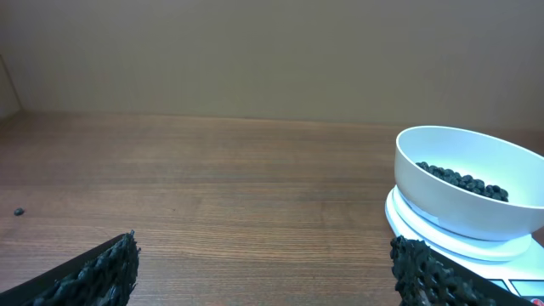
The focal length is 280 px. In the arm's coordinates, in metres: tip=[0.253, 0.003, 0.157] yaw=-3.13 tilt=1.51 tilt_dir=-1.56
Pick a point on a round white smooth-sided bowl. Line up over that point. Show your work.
Round white smooth-sided bowl: pixel (460, 150)
Where the gripper would land: below the picture
Offset right in the picture ≈ 0.257 m
Offset up in the picture ≈ 0.257 m
Picture right, in the arm's axes = (cos(yaw), sin(yaw)) = (cos(-3.13), sin(-3.13)) = (-1.000, -0.012)
Picture up, in the arm's axes = (-sin(yaw), cos(yaw)) = (0.012, -1.000)
Move = offset right · picture right + offset up · picture up = 0.257 · (-1.000, -0.012) + 0.257 · (0.012, -1.000) = (-0.254, -0.260) m
New position = tip + move = (0.253, 0.003) + (-0.254, -0.260) = (-0.001, -0.257) m
Distance to move = √((-0.254)² + (-0.260)²) = 0.363 m
Lined up to begin with (within 0.02 m)? 0.363 ≥ 0.02, so no
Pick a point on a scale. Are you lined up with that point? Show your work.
Scale: pixel (507, 262)
Where the gripper would land: below the picture
Offset right in the picture ≈ 0.242 m
Offset up in the picture ≈ 0.118 m
Picture right, in the arm's axes = (cos(yaw), sin(yaw)) = (cos(-3.13), sin(-3.13)) = (-1.000, -0.012)
Picture up, in the arm's axes = (-sin(yaw), cos(yaw)) = (0.012, -1.000)
Move = offset right · picture right + offset up · picture up = 0.242 · (-1.000, -0.012) + 0.118 · (0.012, -1.000) = (-0.241, -0.121) m
New position = tip + move = (0.253, 0.003) + (-0.241, -0.121) = (0.012, -0.118) m
Distance to move = √((-0.241)² + (-0.121)²) = 0.270 m
Lined up (within 0.02 m)? 0.270 ≥ 0.02, so no
